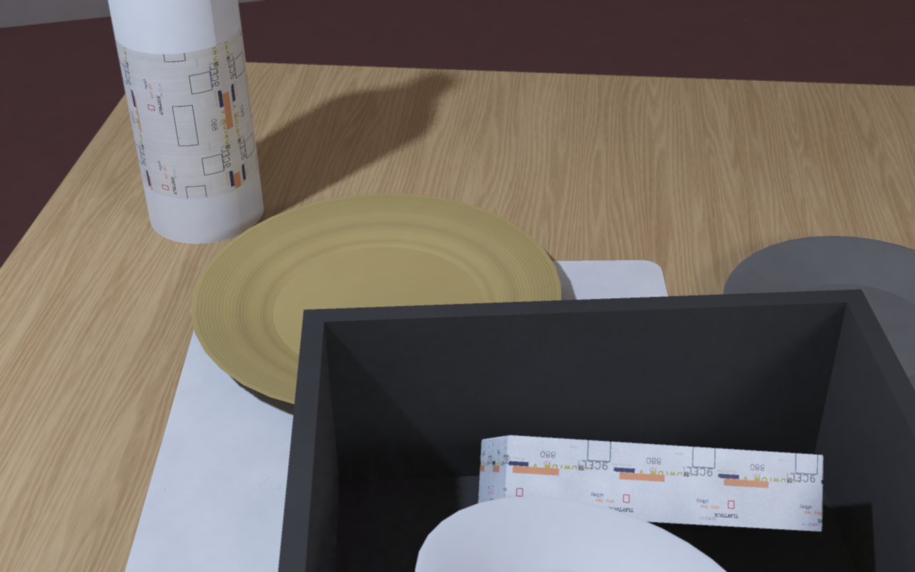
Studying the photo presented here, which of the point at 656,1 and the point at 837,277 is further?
the point at 656,1

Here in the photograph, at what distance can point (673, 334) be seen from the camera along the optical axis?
0.66m

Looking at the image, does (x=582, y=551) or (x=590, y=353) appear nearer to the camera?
(x=582, y=551)

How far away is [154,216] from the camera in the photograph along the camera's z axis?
92.8 cm

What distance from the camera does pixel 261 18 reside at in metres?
3.43

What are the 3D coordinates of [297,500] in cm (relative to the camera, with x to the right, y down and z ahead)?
(-7.1, 9.4, 53.9)

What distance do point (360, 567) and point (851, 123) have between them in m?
0.63

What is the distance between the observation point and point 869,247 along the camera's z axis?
878 millimetres

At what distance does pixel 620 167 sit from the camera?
1.01 meters

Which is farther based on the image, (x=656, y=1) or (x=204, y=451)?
(x=656, y=1)

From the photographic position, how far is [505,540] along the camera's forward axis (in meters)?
0.55

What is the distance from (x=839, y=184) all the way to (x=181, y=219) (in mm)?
516

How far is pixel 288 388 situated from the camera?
2.498ft

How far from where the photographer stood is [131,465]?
0.73 m

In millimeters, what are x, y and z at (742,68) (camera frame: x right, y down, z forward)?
(727, -554, 3130)

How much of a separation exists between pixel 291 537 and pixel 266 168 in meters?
0.54

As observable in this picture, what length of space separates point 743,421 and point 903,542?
0.432 ft
